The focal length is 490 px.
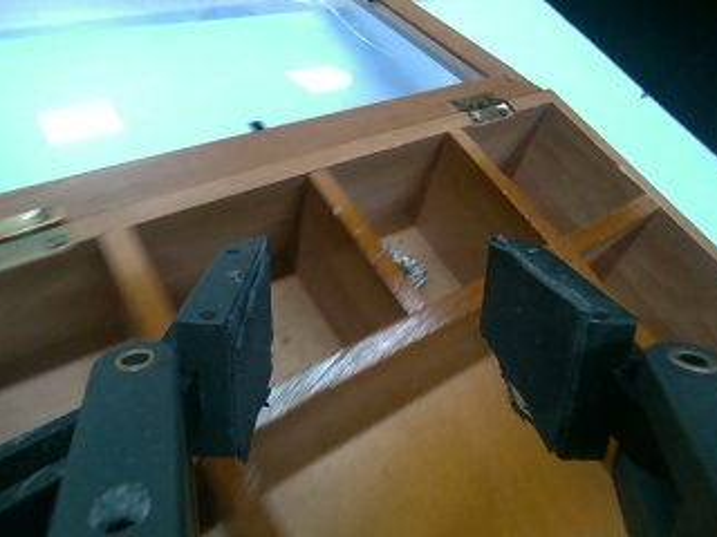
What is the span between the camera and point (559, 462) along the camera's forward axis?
180mm

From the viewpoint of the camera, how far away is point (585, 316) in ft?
0.240

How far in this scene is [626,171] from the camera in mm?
205

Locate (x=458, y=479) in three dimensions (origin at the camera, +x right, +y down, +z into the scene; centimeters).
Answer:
(3.3, 7.2, 16.7)

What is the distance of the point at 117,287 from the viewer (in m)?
0.126

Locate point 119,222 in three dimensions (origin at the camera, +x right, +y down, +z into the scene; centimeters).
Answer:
(-6.5, -1.2, 12.8)

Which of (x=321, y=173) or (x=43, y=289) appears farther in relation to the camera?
(x=321, y=173)

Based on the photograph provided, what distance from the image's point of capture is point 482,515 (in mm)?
162

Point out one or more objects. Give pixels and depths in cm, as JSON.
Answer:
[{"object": "wooden divider", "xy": [382, 345], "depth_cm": 12.9}]

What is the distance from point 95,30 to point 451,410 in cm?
25.5

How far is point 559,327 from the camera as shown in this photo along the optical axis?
0.259 ft

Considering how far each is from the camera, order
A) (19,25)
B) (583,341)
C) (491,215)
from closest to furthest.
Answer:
(583,341)
(491,215)
(19,25)

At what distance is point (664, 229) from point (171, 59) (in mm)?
243

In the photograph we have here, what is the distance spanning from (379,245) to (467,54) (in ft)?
0.463

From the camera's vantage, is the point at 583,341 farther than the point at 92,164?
No

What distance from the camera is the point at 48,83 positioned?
8.52 inches

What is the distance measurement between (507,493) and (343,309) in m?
0.084

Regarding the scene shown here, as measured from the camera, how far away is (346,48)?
0.957ft
